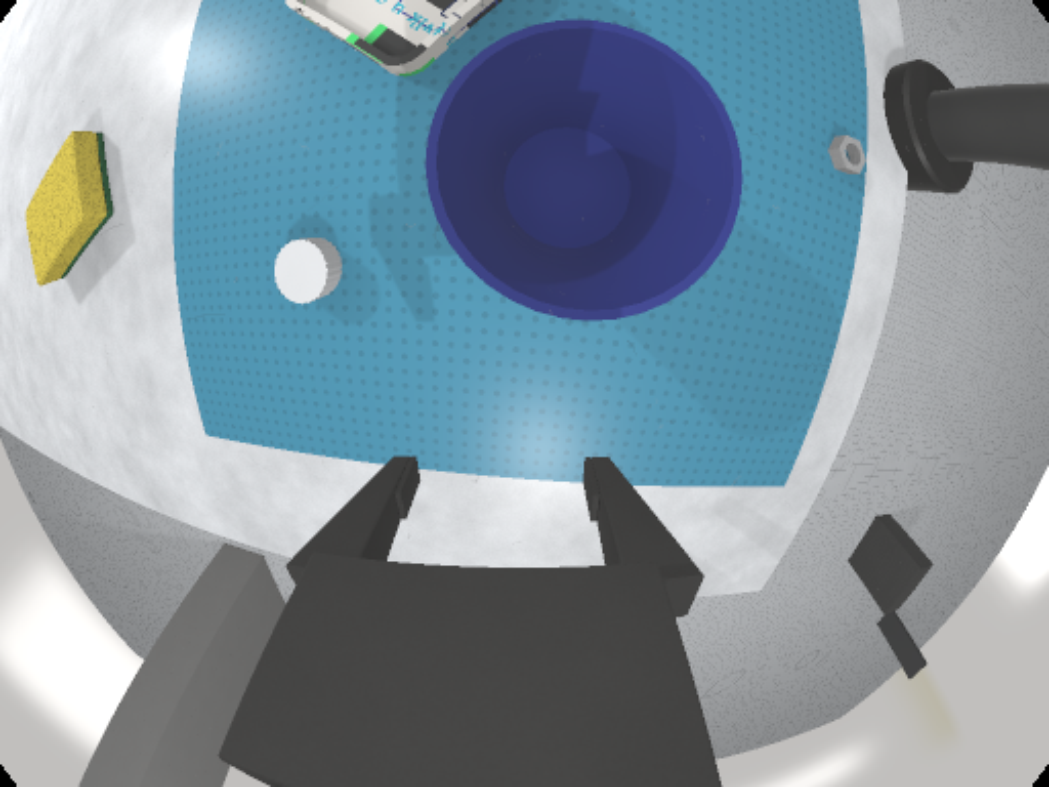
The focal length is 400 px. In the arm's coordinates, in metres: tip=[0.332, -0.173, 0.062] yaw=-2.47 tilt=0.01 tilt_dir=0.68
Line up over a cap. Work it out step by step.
Cap: at (308, 269)
Going straight down, the gripper lands at: (509, 396)
Offset right in the image ≈ -0.092 m
Offset up in the image ≈ 0.071 m
Image right, in the arm's axes = (cos(yaw), sin(yaw)) = (cos(-2.47), sin(-2.47)) = (-0.783, -0.622)
Image up, in the arm's axes = (-sin(yaw), cos(yaw)) = (0.622, -0.783)
Move = offset right × image right + offset up × image up = -0.092 × (-0.783, -0.622) + 0.071 × (0.622, -0.783) = (0.116, 0.002) m
Target = tip + move = (0.332, -0.173) + (0.116, 0.002) = (0.448, -0.171) m
Length of the move = √(0.116² + 0.002²) = 0.116 m
Lined up before the move (within 0.02 m)? 0.116 ≥ 0.02, so no
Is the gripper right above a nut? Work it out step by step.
Nut: at (853, 154)
Going straight down, the gripper lands at: (509, 396)
Offset right in the image ≈ 0.188 m
Offset up in the image ≈ 0.146 m
Image right, in the arm's axes = (cos(yaw), sin(yaw)) = (cos(-2.47), sin(-2.47)) = (-0.783, -0.622)
Image up, in the arm's axes = (-sin(yaw), cos(yaw)) = (0.622, -0.783)
Move = offset right × image right + offset up × image up = 0.188 × (-0.783, -0.622) + 0.146 × (0.622, -0.783) = (-0.056, -0.231) m
Target = tip + move = (0.332, -0.173) + (-0.056, -0.231) = (0.276, -0.404) m
Length of the move = √((-0.056)² + (-0.231)²) = 0.238 m
Lined up (within 0.02 m)? 0.238 ≥ 0.02, so no
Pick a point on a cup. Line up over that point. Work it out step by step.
Cup: at (584, 171)
Going straight down, the gripper lands at: (509, 396)
Offset right in the image ≈ 0.034 m
Offset up in the image ≈ 0.109 m
Image right, in the arm's axes = (cos(yaw), sin(yaw)) = (cos(-2.47), sin(-2.47)) = (-0.783, -0.622)
Image up, in the arm's axes = (-sin(yaw), cos(yaw)) = (0.622, -0.783)
Move = offset right × image right + offset up × image up = 0.034 × (-0.783, -0.622) + 0.109 × (0.622, -0.783) = (0.041, -0.106) m
Target = tip + move = (0.332, -0.173) + (0.041, -0.106) = (0.373, -0.279) m
Length of the move = √(0.041² + (-0.106)²) = 0.114 m
Lined up before the move (within 0.02 m)? 0.114 ≥ 0.02, so no
